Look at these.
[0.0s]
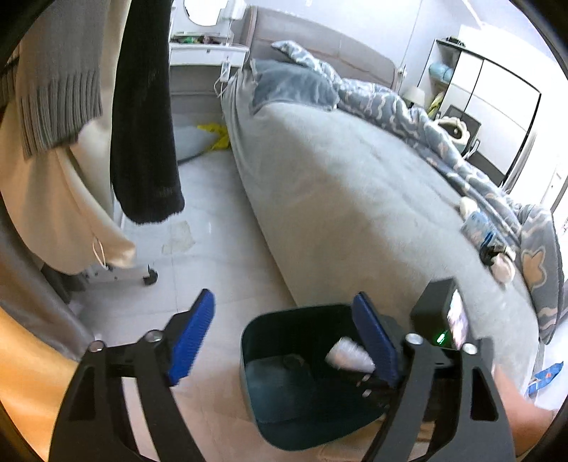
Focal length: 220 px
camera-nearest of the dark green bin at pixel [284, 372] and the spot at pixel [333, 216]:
the spot at pixel [333, 216]
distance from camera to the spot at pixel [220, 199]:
36.0 in
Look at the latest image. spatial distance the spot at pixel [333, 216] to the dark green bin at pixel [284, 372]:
16.0 in
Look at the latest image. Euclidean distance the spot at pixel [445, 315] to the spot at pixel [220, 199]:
35.9 in
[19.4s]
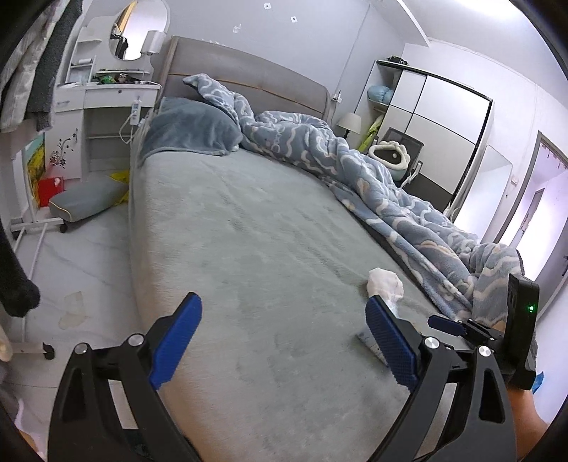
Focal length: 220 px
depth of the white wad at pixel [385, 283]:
13.0 in
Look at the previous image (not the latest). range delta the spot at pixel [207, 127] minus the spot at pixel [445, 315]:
47.8 in
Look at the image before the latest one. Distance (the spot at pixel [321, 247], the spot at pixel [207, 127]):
51.8 in
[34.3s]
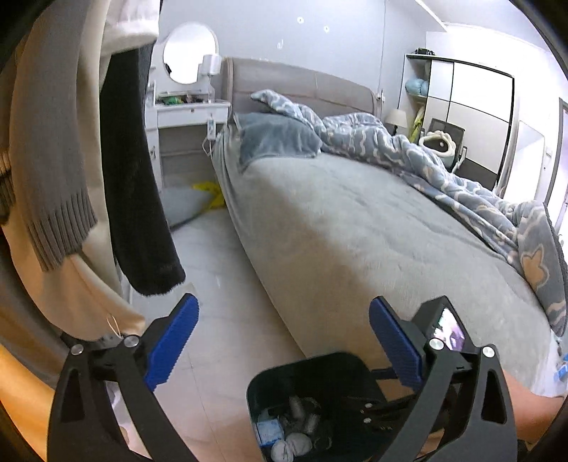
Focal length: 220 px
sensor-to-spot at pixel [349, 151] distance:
41.3 in
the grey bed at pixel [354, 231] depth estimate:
17.0 in
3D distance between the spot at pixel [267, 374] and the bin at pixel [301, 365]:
2.5 in
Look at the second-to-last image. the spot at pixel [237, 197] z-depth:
19.7 in
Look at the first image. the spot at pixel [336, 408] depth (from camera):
14.7 in
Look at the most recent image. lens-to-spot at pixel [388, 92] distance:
78.4 in
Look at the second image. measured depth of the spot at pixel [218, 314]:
9.5 in
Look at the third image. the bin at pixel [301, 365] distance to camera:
13.3 in
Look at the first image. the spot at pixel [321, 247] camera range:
17.4 in
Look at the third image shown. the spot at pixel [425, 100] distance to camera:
76.3 in
